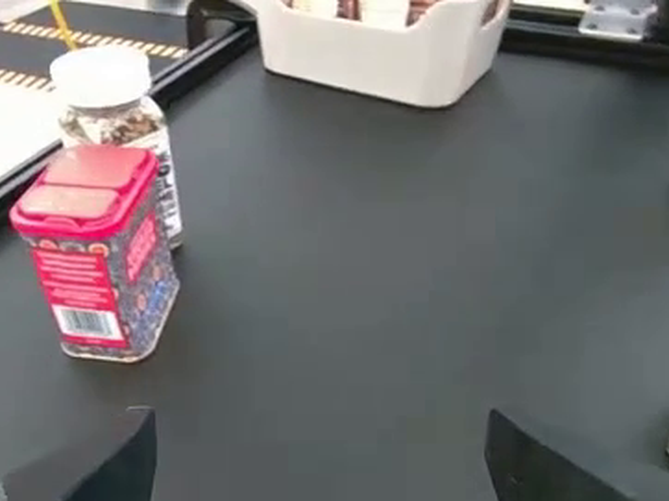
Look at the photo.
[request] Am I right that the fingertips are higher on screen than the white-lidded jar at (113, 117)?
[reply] No.
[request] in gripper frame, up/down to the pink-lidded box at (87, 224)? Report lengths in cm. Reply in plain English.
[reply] In the end effector frame, the vertical misalignment between the approach axis and the pink-lidded box at (87, 224) is 1.7 cm up.
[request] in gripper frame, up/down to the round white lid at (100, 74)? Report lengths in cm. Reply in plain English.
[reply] In the end effector frame, the vertical misalignment between the approach axis and the round white lid at (100, 74) is 7.7 cm up.
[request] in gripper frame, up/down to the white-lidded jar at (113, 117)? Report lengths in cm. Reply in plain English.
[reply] In the end effector frame, the vertical misalignment between the approach axis and the white-lidded jar at (113, 117) is 5.8 cm up.
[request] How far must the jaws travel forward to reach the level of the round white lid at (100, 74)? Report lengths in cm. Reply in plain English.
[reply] Looking down the gripper's axis, the fingertips are behind the round white lid at (100, 74) by 21.1 cm.
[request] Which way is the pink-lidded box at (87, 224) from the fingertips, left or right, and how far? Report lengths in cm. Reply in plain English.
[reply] To be in line with the pink-lidded box at (87, 224), the fingertips should slide 8.0 cm to the left.
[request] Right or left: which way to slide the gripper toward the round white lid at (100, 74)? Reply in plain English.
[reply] With respect to the fingers, the round white lid at (100, 74) is located on the left.
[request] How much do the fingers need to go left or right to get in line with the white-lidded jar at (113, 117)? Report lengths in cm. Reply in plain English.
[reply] For the fingers to line up with the white-lidded jar at (113, 117), the hand should shift 8.3 cm to the left.
